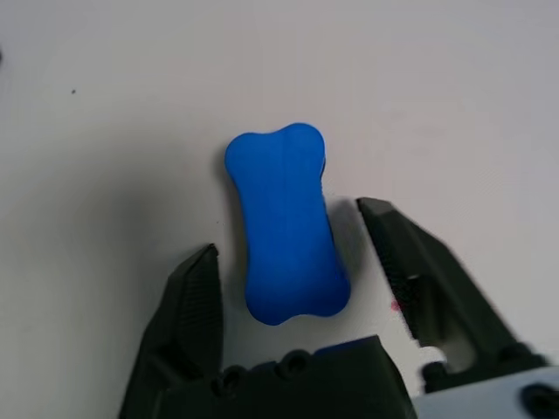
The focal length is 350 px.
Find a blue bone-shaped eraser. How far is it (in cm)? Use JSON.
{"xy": [285, 227], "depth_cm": 12.5}
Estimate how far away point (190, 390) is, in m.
0.069
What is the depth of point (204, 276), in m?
0.118
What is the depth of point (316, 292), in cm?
12.4
